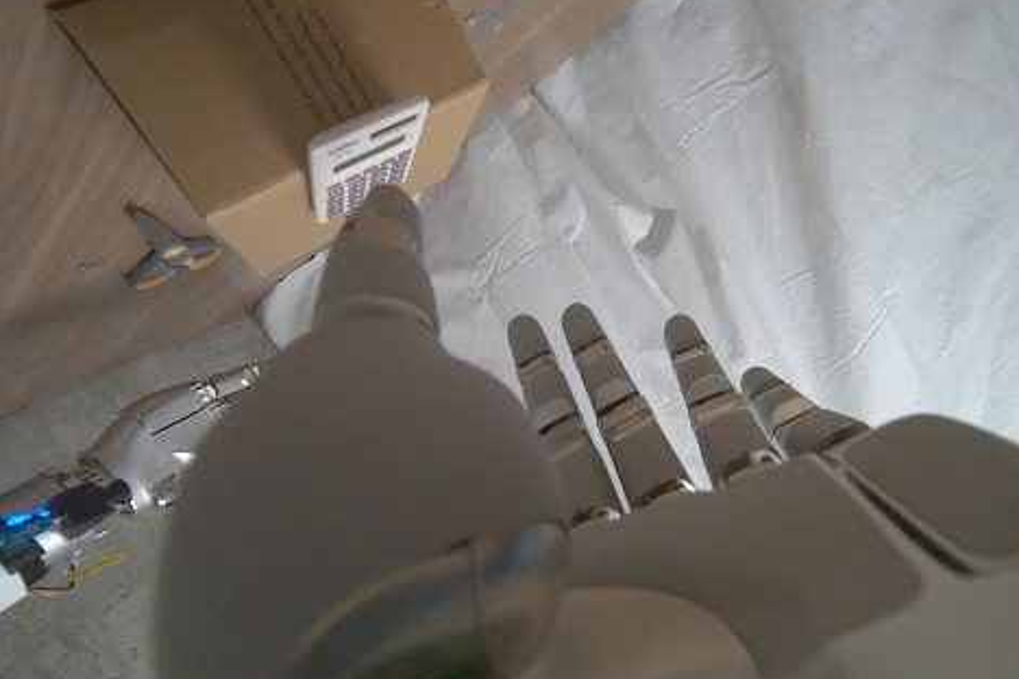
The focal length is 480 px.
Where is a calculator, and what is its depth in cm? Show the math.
Position in the image: (366, 159)
Opposite edges: (309, 184), (422, 132)
Size in the image = √((422 − 309)² + (184 − 132)²) = 124 px
Actual size ≈ 5.7 cm
Distance from the camera = focal length × actual size / size in the image = 480 × 5.7 / 124 = 22.1 cm
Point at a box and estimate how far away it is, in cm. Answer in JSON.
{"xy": [266, 72], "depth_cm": 21.6}
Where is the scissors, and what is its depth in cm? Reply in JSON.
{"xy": [170, 251], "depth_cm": 42.7}
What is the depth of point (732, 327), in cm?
71.9
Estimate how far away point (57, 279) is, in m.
0.39
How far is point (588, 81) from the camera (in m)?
0.67
